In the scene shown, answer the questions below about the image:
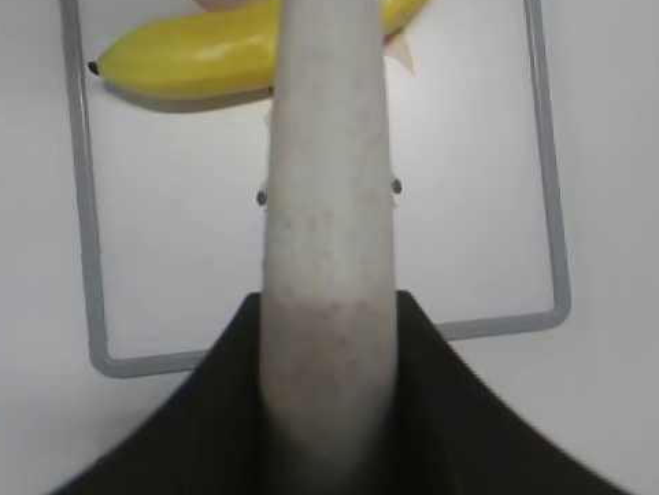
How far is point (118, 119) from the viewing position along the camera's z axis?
307 millimetres

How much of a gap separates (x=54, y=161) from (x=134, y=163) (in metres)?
0.037

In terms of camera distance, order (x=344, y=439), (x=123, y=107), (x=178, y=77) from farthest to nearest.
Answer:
1. (x=123, y=107)
2. (x=178, y=77)
3. (x=344, y=439)

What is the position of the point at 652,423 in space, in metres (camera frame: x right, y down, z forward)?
(0.155, 0.084, 0.329)

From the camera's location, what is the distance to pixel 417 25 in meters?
0.313

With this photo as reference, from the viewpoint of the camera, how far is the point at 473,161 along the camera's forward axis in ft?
1.038

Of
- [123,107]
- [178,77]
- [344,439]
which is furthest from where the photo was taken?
[123,107]

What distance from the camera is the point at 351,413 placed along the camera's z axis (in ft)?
0.278

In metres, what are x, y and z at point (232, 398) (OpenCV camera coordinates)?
(-0.012, 0.019, 0.086)

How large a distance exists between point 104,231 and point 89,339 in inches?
1.95

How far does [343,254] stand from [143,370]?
249 mm

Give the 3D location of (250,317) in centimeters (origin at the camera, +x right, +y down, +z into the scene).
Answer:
(-1.2, 1.1, 10.7)

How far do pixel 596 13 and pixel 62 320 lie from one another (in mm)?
292

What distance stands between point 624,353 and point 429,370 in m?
0.272

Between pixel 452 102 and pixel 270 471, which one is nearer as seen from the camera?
pixel 270 471

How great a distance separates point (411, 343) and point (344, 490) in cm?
2.3

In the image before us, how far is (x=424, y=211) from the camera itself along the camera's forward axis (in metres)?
0.315

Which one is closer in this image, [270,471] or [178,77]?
[270,471]

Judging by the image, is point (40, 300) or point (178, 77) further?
point (40, 300)

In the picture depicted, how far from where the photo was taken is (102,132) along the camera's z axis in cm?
30.7

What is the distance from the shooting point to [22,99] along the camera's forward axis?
12.14 inches

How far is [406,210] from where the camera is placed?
1.033 feet

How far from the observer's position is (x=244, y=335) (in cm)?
10.1
